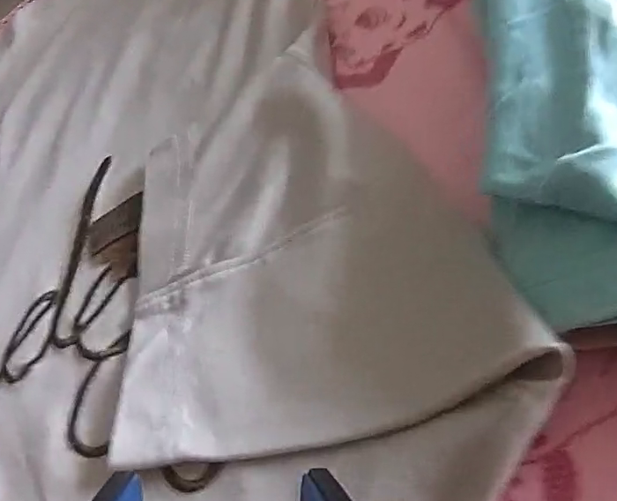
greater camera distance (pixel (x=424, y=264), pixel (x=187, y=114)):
Pixel (x=187, y=114)
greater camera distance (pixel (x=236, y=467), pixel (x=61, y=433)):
Pixel (x=61, y=433)
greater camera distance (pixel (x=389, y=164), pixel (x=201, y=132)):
Pixel (x=201, y=132)
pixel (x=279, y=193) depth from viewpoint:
24 cm
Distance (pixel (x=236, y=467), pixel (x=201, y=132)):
16 cm
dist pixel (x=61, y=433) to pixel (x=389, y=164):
15 cm
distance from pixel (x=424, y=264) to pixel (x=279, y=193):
7 cm
